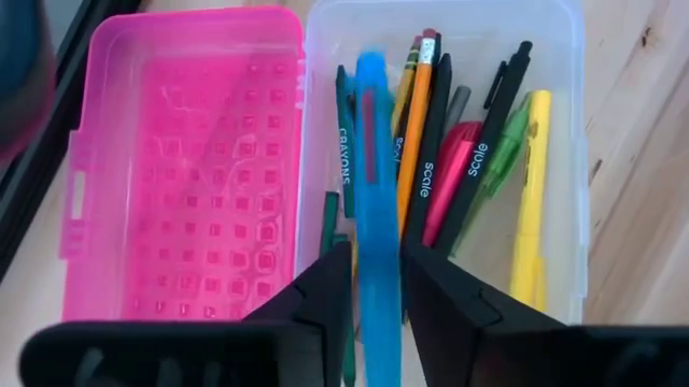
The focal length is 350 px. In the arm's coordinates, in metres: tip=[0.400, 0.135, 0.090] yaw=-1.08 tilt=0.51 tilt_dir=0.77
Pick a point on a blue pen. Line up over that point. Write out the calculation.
Blue pen: pixel (375, 204)
Spot straight below the gripper: (378, 257)
Error right in the image ~ -0.001 m
Error up in the image ~ 0.017 m
Image right, in the arm's axes = (cos(yaw), sin(yaw)) = (cos(-1.08), sin(-1.08)) = (0.471, -0.882)
Image up, in the arm's axes = (-sin(yaw), cos(yaw)) = (0.882, 0.471)
Move = error right * image right + error up * image up = -0.001 * (0.471, -0.882) + 0.017 * (0.882, 0.471) = (0.015, 0.009) m
Target = tip + move = (0.400, 0.135) + (0.015, 0.009) = (0.415, 0.144) m
Distance to move = sqrt(0.015**2 + 0.009**2) = 0.017 m
Lined up before moving (within 0.02 m)? 0.017 < 0.02, so yes
